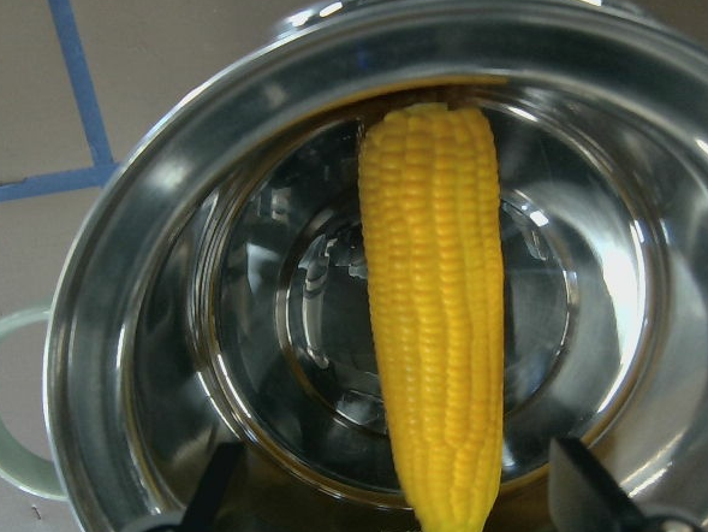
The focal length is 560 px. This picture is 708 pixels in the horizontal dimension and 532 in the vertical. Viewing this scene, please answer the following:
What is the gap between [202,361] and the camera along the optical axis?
0.224 m

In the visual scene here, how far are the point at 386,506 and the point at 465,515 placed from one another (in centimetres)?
5.6

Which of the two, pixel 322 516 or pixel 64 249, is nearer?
pixel 322 516

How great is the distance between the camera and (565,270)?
0.796ft

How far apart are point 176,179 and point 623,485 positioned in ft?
0.672

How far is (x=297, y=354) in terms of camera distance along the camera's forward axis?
0.261 metres

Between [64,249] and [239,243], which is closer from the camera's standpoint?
[239,243]

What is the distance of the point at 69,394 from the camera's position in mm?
159

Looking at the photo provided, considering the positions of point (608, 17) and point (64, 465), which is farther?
point (64, 465)

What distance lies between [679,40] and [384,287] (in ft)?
0.355

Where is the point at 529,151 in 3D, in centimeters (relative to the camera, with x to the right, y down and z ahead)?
(6.6, -4.3, 20.7)

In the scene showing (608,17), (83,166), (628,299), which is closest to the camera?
(608,17)

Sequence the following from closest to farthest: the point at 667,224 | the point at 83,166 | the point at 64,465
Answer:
the point at 64,465 → the point at 667,224 → the point at 83,166

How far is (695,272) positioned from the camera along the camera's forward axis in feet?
0.674

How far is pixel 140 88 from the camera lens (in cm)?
26.0

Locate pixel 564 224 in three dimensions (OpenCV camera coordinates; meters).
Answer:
(0.087, -0.017, 0.231)

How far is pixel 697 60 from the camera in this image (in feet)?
0.424

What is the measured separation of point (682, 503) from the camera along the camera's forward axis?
20.3 cm

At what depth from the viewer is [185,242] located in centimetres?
17.5

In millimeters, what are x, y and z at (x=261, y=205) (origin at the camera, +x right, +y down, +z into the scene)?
(-36, -24, 215)

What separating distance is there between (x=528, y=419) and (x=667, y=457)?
0.060 m

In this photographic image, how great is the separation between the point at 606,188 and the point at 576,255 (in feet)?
0.124

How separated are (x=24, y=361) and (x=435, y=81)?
0.281 m
